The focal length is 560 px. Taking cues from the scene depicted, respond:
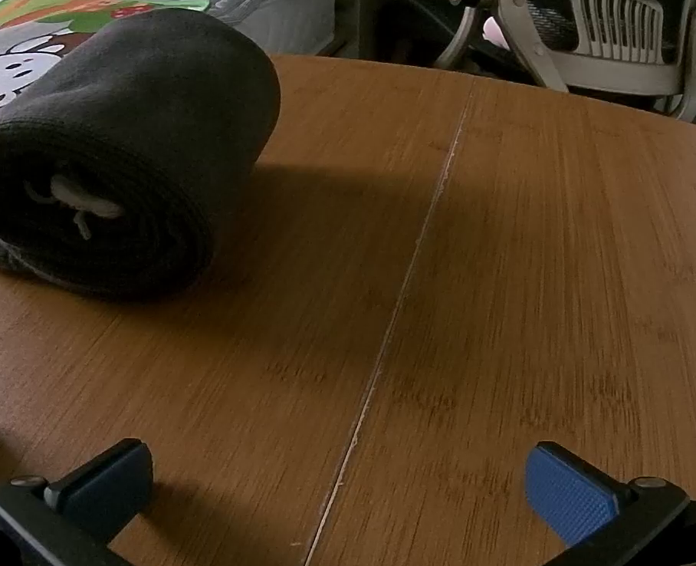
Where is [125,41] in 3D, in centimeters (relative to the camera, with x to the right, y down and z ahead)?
(-9.8, -10.8, 22.4)

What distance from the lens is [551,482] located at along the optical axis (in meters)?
0.12

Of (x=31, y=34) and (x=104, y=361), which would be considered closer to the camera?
(x=104, y=361)

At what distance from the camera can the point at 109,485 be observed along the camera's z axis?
0.330 ft

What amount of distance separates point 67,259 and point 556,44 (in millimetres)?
813

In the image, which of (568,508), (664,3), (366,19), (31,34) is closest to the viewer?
(568,508)

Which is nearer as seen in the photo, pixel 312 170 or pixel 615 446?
pixel 615 446

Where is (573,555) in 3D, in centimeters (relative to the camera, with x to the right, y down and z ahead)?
(3.1, 3.6, 6.6)

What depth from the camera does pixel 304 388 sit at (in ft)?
0.58

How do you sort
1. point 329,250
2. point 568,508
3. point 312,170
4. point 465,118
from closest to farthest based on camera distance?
point 568,508 < point 329,250 < point 312,170 < point 465,118

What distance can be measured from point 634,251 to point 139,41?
241 mm

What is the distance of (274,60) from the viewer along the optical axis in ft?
1.45

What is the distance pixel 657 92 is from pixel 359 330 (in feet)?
2.91

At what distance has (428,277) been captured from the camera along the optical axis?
22.1 centimetres

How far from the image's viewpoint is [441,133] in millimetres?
329

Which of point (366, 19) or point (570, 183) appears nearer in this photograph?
point (570, 183)

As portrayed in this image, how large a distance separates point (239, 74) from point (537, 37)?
26.34 inches

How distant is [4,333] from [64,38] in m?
0.50

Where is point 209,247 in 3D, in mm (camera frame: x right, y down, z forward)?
(-46, -12, 187)

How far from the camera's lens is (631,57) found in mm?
797

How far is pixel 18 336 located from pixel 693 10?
43.40 inches

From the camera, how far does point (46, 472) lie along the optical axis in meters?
0.14

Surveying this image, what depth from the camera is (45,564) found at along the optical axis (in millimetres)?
60
